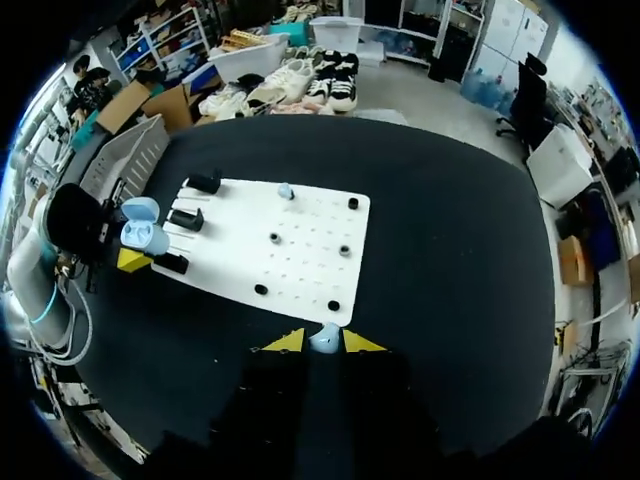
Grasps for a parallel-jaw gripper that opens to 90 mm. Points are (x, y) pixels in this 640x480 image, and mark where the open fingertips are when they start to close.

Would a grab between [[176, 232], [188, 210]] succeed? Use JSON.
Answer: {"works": true}

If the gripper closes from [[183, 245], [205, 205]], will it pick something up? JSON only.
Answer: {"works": true}

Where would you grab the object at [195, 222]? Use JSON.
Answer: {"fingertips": [[183, 243], [198, 205]]}

